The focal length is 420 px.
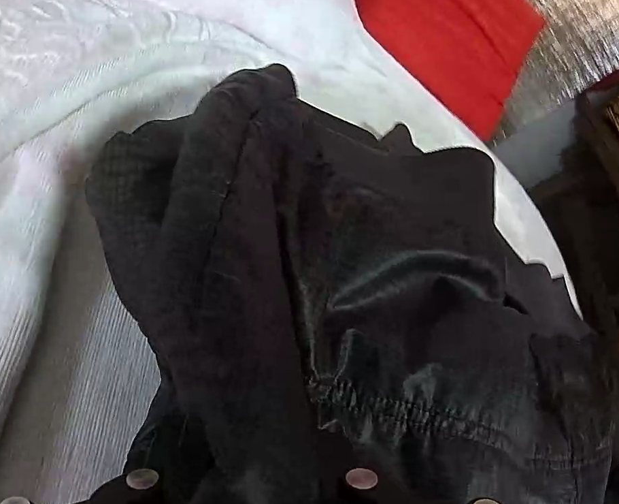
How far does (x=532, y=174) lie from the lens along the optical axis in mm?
1076

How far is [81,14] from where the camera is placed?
0.817ft

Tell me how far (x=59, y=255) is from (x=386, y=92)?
446mm

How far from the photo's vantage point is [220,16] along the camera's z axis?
0.364m

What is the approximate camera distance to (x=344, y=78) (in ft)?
1.458

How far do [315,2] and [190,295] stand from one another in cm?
43.0

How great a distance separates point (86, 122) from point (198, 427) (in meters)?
0.172

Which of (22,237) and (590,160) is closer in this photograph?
(22,237)

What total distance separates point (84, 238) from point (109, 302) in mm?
34

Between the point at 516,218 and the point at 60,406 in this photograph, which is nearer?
the point at 60,406

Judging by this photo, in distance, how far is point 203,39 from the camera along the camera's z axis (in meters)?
0.312

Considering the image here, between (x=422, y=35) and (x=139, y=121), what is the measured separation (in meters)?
0.602

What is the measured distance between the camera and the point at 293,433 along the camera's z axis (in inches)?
3.83

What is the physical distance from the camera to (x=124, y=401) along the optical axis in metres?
0.137

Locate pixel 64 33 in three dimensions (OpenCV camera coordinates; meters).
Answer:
(-0.161, -0.158, 0.227)

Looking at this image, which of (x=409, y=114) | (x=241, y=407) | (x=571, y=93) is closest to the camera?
(x=241, y=407)

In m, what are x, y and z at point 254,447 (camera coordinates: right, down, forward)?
(-0.013, 0.048, 0.095)

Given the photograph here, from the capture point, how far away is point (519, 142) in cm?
99.0

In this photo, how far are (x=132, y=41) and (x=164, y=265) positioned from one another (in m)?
0.225

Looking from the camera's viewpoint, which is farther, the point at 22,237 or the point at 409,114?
the point at 409,114

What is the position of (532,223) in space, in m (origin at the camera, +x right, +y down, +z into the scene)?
(0.420, -0.061, 0.706)

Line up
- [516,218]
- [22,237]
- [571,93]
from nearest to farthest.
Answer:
1. [22,237]
2. [516,218]
3. [571,93]

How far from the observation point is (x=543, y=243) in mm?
702
